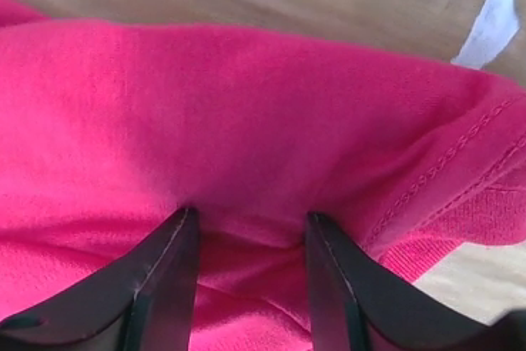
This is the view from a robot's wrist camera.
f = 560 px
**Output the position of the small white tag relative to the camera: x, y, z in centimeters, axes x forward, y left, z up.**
(12.7, -5.4, 2.9)

